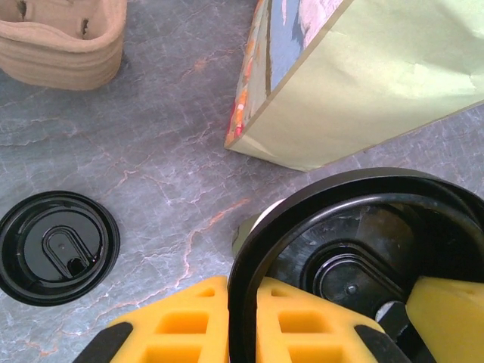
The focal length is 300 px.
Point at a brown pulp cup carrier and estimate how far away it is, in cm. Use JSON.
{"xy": [59, 43], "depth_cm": 21.1}
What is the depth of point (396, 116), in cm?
19.1
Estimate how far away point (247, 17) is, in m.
0.379
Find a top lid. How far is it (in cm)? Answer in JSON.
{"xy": [59, 237], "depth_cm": 25.0}
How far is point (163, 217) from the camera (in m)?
0.315
